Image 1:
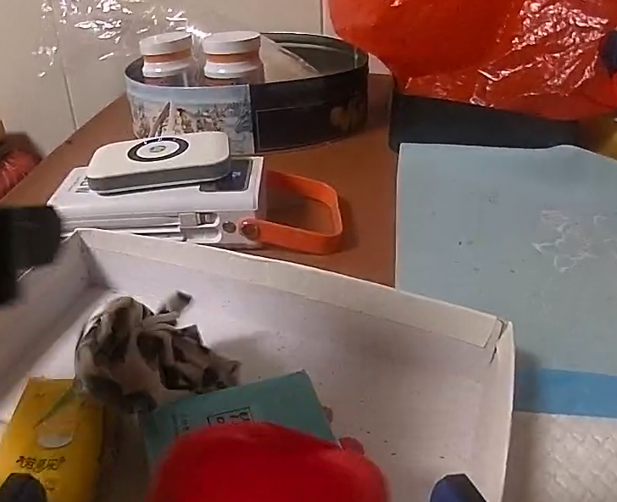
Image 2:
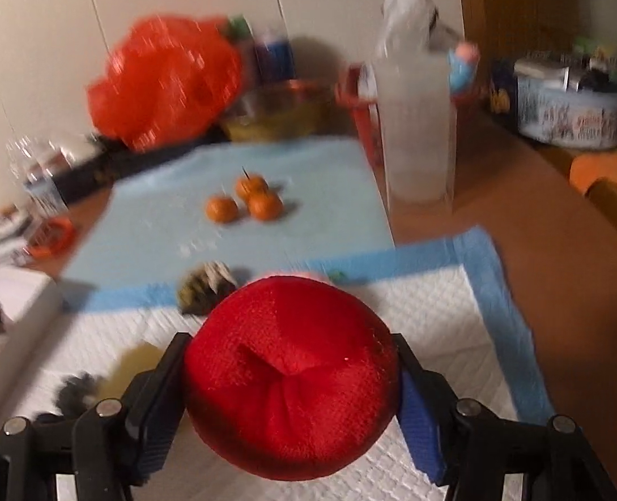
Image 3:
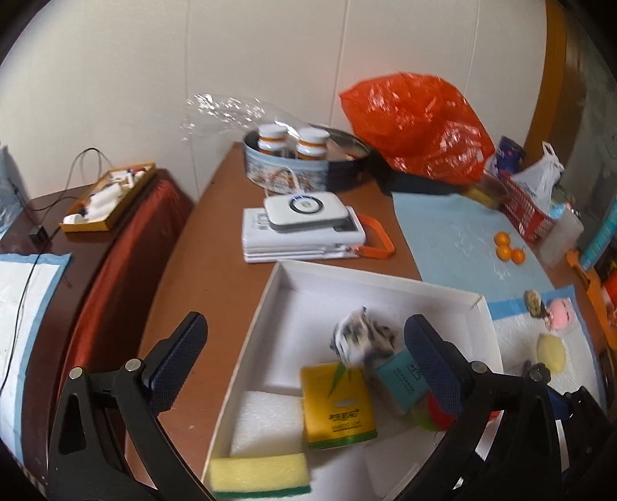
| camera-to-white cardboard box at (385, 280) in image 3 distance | 9.5 inches |
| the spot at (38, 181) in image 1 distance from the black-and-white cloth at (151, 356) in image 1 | 12.5 inches |
